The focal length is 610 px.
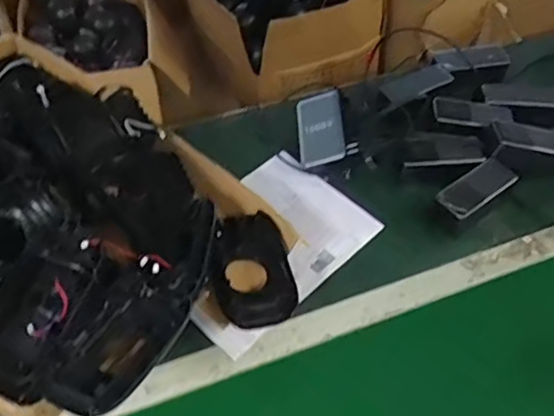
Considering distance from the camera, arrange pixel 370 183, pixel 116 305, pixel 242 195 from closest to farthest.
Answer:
1. pixel 116 305
2. pixel 242 195
3. pixel 370 183

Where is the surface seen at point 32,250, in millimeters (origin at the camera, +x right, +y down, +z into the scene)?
(-267, 46, 677)

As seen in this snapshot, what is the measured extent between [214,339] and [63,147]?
1.021ft

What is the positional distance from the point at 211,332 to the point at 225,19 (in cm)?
116.6

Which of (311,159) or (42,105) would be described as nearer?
(42,105)

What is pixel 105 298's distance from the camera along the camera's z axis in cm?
64.7

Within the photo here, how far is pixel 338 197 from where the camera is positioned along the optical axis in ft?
3.014

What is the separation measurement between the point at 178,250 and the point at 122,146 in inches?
7.03

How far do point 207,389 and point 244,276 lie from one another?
0.147m

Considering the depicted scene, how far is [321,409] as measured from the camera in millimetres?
760

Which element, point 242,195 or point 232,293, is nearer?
point 232,293

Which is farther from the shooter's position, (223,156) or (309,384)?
(223,156)

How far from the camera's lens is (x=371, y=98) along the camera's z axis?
0.972m

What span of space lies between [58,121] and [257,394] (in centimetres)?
43.6

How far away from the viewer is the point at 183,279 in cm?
68.5

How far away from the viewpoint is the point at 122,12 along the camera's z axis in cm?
190.3

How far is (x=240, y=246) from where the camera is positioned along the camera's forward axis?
2.611 feet

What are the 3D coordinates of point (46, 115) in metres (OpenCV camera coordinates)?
(-0.302, -0.122, 0.809)

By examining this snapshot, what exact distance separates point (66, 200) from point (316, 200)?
0.355m

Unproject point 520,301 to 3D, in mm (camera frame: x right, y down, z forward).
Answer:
(328, 125, 816)

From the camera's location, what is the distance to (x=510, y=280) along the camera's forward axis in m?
0.833

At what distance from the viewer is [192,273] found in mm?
687

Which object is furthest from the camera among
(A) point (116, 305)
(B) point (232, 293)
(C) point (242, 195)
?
(C) point (242, 195)
